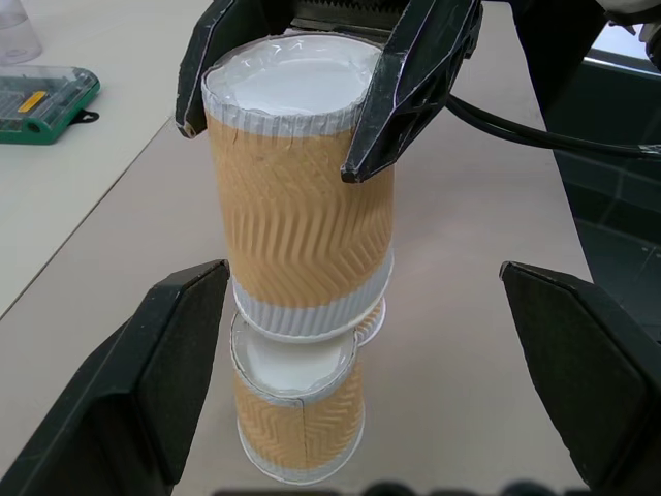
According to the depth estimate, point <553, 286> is 8 cm from the camera.
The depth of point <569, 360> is 8 cm.
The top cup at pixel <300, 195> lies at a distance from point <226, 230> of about 3 cm.
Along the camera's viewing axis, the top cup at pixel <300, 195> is 10 cm out.
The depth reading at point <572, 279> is 8 cm.
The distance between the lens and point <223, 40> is 12 cm.
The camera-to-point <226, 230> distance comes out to 12 cm.
